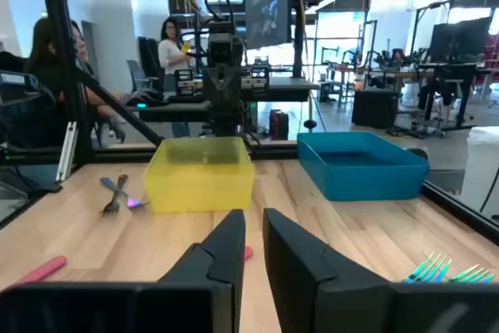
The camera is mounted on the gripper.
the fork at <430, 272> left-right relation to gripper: right
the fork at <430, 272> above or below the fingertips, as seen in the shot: below
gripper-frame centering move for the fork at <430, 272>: right 22.5 centimeters; down 17.9 centimeters
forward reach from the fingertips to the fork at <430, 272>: 18.6 centimeters
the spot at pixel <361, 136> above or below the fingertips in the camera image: above
